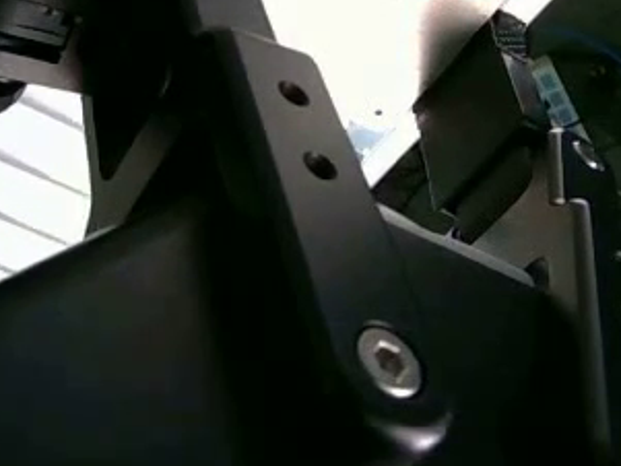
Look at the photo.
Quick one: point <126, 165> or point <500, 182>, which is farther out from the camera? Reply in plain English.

Checking point <500, 182> against point <126, 165>, the farther from the camera turns out to be point <500, 182>.

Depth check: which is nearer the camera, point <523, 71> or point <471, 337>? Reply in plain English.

Between point <471, 337> and point <523, 71>, the nearer to the camera turns out to be point <471, 337>.

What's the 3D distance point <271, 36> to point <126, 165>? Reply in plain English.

distance from point <271, 36> to point <126, 165> is roughly 1.0 inches

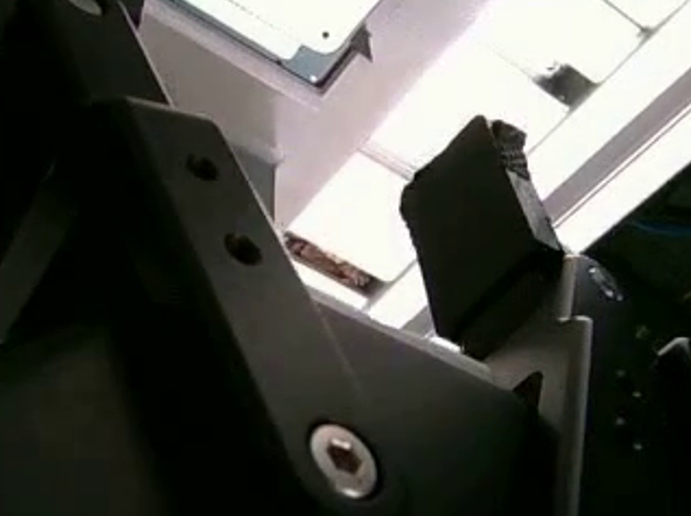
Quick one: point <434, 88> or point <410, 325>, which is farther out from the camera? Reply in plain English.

Checking point <410, 325> against point <434, 88>, the farther from the camera turns out to be point <410, 325>.

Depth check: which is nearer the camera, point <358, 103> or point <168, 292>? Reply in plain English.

Between point <168, 292> and point <358, 103>, the nearer to the camera turns out to be point <168, 292>.

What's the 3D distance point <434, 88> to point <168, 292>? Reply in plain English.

distance from point <434, 88> to point <168, 292> is roughly 5.9 inches

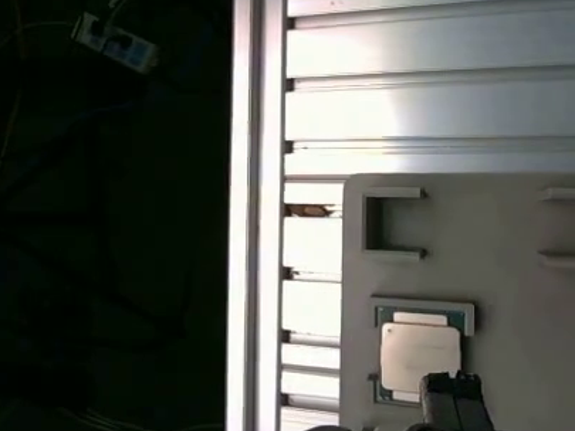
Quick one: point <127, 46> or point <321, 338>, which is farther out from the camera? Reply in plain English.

Checking point <321, 338> against point <127, 46>, the farther from the camera turns out to be point <127, 46>.

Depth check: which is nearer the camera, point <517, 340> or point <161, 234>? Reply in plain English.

Between point <161, 234> and point <517, 340>, the nearer to the camera turns out to be point <517, 340>.

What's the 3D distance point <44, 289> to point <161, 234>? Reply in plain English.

distance from point <44, 289> to point <161, 234> is roughly 13.9 inches

